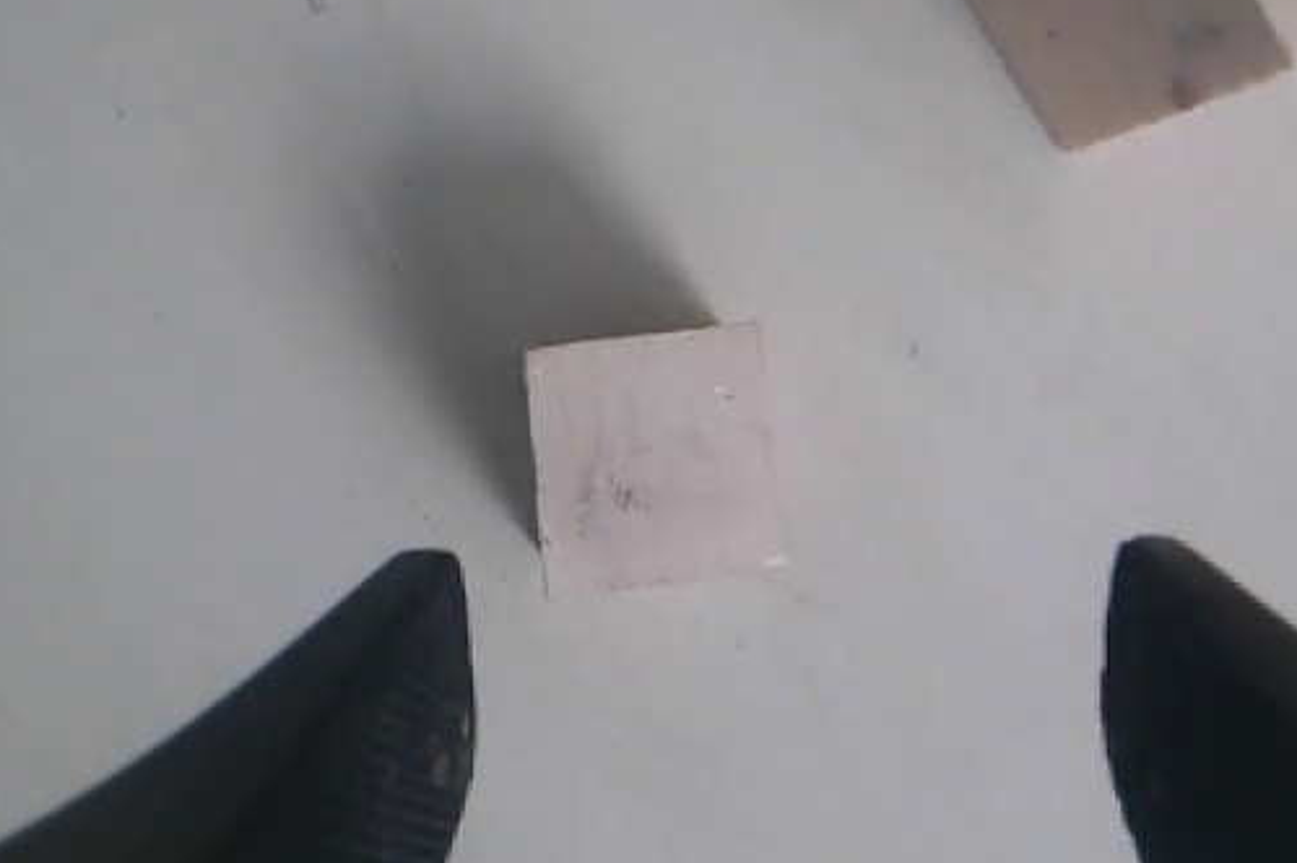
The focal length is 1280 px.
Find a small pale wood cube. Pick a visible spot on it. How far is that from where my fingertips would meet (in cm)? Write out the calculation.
Where the fingertips would meet: at (790, 641), depth ≈ 12.0 cm
Small pale wood cube: at (648, 425), depth ≈ 20.4 cm
Forward = object depth - fingertip depth = 20.4 - 12.0 = 8.4 cm
Right of the fingertips ≈ -2.2 cm
Down from the fingertips ≈ -1.1 cm
Total distance = √(forward² + right² + down²) = √(8.4² + (-2.2)² + (-1.1)²) = 8.8 cm
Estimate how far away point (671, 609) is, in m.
0.242
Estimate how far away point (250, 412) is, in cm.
23.0
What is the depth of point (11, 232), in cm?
22.4
